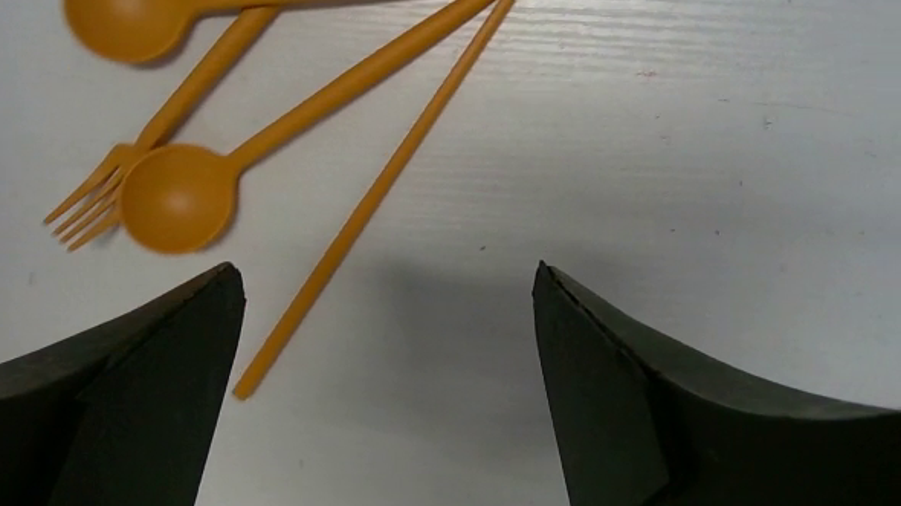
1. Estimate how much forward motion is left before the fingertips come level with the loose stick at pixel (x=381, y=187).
6.4 centimetres
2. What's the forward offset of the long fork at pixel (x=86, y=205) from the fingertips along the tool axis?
7.3 centimetres
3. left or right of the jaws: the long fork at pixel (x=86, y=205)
left
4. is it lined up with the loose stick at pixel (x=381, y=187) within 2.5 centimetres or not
no
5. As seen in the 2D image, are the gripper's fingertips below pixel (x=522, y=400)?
no
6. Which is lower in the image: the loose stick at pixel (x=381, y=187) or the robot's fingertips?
the robot's fingertips
